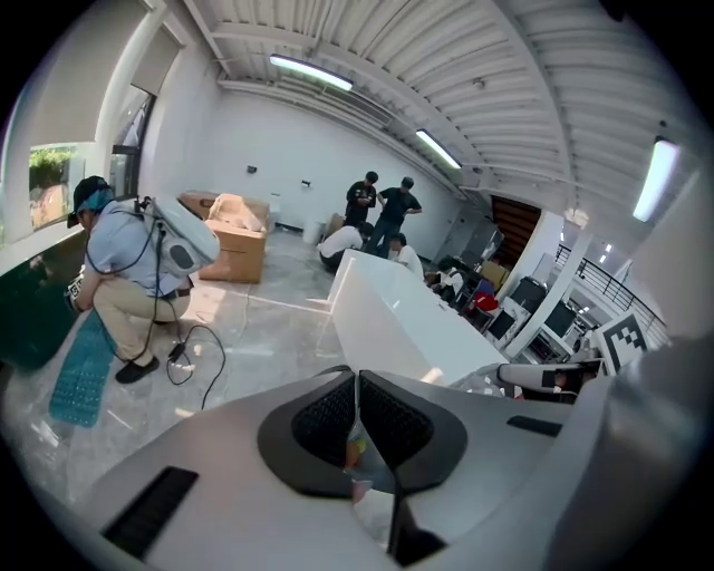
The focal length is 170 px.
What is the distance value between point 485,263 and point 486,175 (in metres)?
1.91

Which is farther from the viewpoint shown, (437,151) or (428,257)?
(428,257)

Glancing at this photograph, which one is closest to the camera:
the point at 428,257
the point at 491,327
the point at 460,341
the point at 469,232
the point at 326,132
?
the point at 460,341

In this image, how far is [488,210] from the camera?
388.5cm

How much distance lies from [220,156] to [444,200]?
5548 millimetres

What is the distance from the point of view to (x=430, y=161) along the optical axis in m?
3.28

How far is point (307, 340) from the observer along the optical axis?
1.17 m

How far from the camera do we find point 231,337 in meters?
0.91

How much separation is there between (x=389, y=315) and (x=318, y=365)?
1.929 feet

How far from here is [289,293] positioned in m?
1.56

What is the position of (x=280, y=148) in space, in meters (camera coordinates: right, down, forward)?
(-1.444, -2.680, 2.566)

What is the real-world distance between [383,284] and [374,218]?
8.822ft

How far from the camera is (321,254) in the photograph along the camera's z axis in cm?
226.8

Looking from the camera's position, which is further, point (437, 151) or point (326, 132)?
point (326, 132)

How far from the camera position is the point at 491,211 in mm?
3765

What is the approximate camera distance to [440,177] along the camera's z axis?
347.2 centimetres

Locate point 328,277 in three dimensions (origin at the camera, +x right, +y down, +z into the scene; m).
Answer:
(-0.351, -0.130, 2.190)
